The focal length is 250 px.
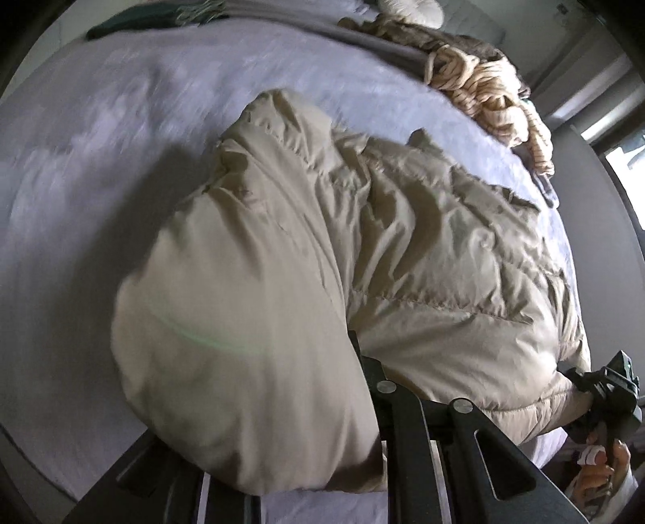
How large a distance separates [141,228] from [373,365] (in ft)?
0.614

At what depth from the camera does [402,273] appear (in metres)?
0.139

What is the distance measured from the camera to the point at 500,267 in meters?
0.165

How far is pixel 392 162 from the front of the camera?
0.181 meters

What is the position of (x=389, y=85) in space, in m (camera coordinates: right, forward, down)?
(0.126, 0.371, -0.371)

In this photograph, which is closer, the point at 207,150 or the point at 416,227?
the point at 416,227

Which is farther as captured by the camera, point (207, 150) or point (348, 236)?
point (207, 150)

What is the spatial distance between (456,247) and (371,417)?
0.427 ft

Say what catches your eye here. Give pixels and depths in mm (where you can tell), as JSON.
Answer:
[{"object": "lavender bed", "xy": [101, 161]}, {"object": "beige puffer jacket", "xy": [403, 250], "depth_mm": 146}]

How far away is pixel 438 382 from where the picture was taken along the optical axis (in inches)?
4.74

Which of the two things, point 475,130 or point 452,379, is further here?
point 475,130

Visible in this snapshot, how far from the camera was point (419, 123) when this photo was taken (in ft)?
1.125

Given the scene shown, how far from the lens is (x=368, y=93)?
324mm

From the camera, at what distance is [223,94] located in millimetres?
223

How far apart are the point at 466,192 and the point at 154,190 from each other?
0.275 meters

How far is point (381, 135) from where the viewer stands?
11.15 inches

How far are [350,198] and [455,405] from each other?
0.423 feet

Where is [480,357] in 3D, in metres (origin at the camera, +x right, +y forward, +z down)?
(0.101, 0.132, 0.053)
